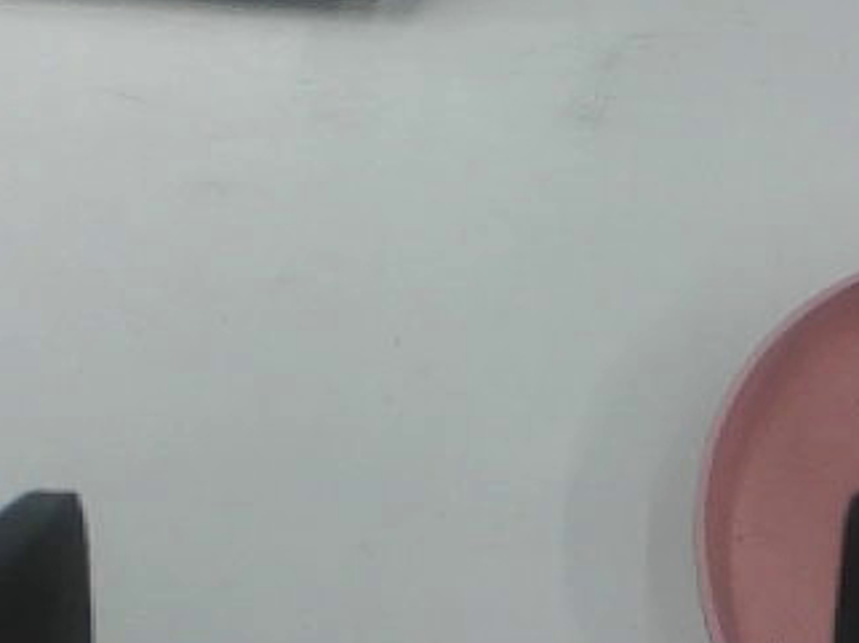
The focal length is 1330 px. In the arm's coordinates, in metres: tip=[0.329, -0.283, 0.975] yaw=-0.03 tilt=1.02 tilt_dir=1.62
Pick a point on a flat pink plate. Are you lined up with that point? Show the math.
Flat pink plate: pixel (841, 449)
Spot straight below the gripper: below the picture
Gap right in the picture ≈ 0.090 m
Gap up in the picture ≈ 0.141 m
Picture right, in the arm's axes = (cos(yaw), sin(yaw)) = (cos(-0.03), sin(-0.03)) = (1.000, -0.030)
Picture up, in the arm's axes = (-sin(yaw), cos(yaw)) = (0.030, 1.000)
Move = gap right * picture right + gap up * picture up = 0.090 * (1.000, -0.030) + 0.141 * (0.030, 1.000) = (0.094, 0.138) m
New position = tip + move = (0.329, -0.283) + (0.094, 0.138) = (0.423, -0.145) m
Length of the move = sqrt(0.094^2 + 0.138^2) = 0.167 m
Lined up (within 0.02 m)? 0.167 >= 0.02, so no
